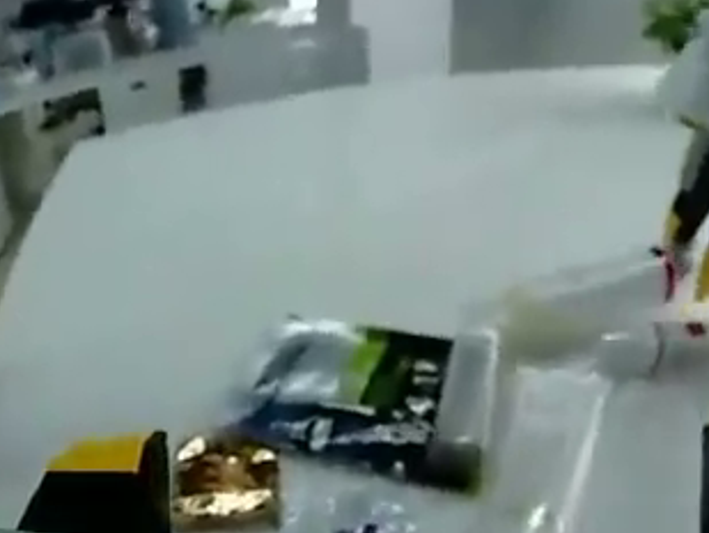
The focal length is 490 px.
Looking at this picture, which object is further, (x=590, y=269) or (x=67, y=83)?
(x=67, y=83)

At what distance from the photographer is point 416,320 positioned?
35.4cm

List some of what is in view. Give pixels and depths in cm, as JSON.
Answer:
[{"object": "flat tube", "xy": [521, 522], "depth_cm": 17.9}, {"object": "dark sachet", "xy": [352, 384], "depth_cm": 29.8}]

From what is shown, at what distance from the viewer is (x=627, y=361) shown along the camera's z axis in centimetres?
27.0

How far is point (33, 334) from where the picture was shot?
365 millimetres

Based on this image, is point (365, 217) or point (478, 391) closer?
point (478, 391)

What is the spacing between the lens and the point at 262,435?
0.27 meters

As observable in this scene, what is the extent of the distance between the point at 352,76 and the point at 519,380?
135.7 cm

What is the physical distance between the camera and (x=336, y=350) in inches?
12.94

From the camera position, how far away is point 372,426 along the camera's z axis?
270 mm

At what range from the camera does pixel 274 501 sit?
0.23m

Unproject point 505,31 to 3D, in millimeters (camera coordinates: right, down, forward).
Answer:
(974, -1551, 2830)

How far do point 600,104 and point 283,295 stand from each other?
2.780ft

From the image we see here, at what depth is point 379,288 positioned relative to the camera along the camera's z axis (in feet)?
1.29

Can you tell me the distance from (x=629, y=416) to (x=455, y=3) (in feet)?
11.26

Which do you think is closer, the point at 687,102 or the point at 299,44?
the point at 687,102

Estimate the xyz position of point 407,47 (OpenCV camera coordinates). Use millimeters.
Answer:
(298, -1326, 2731)

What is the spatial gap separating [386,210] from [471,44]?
121.85 inches
